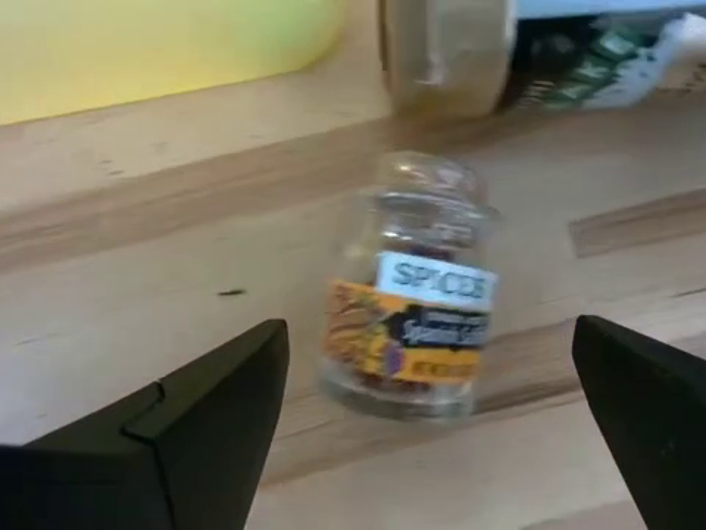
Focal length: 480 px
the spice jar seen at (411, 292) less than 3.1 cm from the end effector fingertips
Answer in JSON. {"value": true}
